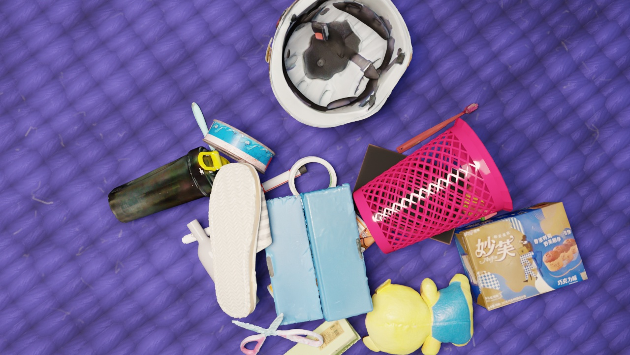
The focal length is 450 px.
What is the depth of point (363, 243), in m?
0.82
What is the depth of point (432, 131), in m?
0.91
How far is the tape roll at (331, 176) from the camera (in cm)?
88.4
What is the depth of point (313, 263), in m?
0.77
